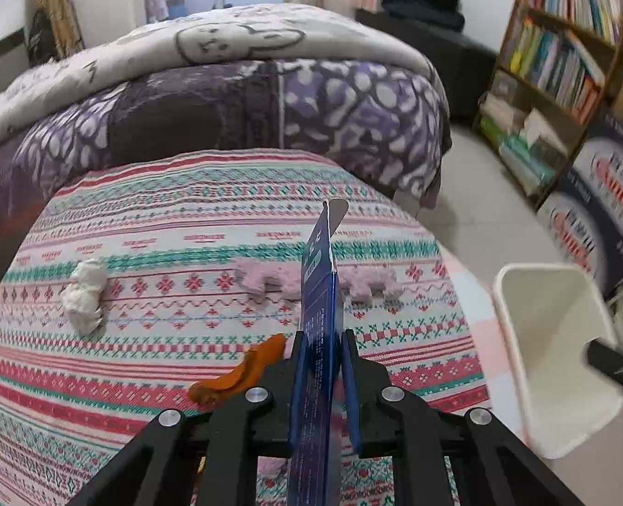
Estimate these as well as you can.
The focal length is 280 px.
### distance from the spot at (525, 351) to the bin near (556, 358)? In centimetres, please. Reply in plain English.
Going straight from the spot at (525, 351) to the bin near (556, 358) covers 7.4 cm.

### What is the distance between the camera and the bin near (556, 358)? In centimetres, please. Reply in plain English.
The bin near (556, 358) has a depth from the camera of 30.7 cm.

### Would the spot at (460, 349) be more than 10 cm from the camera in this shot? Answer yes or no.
yes

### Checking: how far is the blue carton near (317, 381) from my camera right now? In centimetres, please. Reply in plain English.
The distance from the camera to the blue carton near (317, 381) is 10.5 cm.

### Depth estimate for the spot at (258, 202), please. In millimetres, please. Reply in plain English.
The spot at (258, 202) has a depth from the camera of 293 mm.

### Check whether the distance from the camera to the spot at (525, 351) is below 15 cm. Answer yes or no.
no

